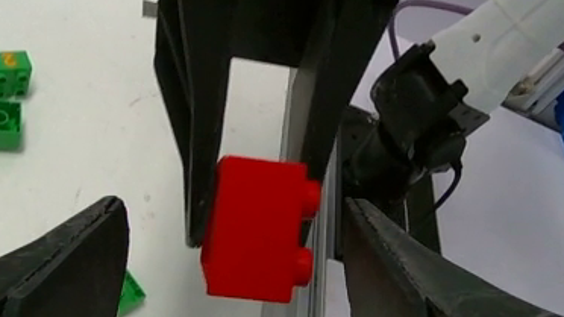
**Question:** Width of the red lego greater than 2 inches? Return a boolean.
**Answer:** False

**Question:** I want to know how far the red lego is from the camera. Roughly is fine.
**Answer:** ~5 inches.

